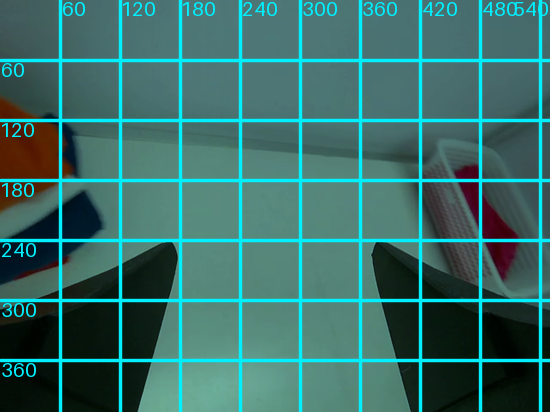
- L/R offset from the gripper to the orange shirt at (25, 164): 21.4 centimetres to the left.
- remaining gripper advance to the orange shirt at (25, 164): 14.6 centimetres.
